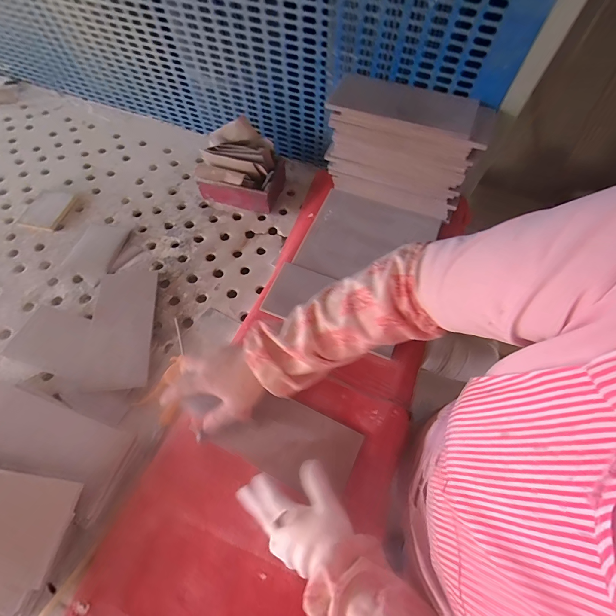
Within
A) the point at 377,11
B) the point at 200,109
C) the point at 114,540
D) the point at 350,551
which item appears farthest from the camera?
the point at 200,109

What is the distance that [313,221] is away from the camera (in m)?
0.726

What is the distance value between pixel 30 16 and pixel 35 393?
3.299 ft

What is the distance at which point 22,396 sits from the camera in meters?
0.546

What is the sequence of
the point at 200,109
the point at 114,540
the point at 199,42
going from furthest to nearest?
the point at 200,109, the point at 199,42, the point at 114,540

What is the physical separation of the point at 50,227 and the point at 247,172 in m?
0.514

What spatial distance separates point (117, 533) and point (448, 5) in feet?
3.259

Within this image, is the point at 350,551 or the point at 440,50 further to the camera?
the point at 440,50

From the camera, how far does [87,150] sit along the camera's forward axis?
92.4 cm

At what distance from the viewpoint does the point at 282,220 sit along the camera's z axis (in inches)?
32.21

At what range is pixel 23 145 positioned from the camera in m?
0.932

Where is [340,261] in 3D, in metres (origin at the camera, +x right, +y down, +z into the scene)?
(0.071, -0.100, 0.680)

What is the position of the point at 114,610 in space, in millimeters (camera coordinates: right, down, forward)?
(-268, 418, 435)

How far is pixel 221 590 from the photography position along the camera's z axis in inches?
17.32

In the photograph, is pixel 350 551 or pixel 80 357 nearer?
pixel 350 551

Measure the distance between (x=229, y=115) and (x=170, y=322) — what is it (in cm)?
59.1

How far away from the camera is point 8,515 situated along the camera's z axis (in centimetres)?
45.1

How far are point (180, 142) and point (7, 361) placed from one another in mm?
708

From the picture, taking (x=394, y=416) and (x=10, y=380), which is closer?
(x=394, y=416)

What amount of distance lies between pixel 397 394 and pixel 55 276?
0.800 metres

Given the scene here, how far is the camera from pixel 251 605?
1.428 feet

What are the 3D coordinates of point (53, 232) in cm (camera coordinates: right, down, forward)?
(-63.2, -18.8, 78.4)

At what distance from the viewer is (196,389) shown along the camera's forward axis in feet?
1.384
